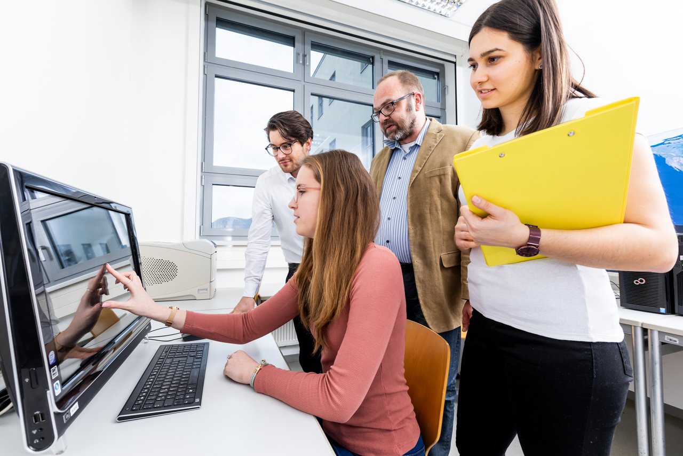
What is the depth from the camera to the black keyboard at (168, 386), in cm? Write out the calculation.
Edges: (117, 420), (208, 343)
Real span across the view ≈ 27.2 cm
Apparent span = √((208 − 117)² + (420 − 343)²) = 119 px
Focal length ≈ 330 px
Distance from the camera = focal length × real span / apparent span = 330 × 27.2 / 119 = 75.4 cm
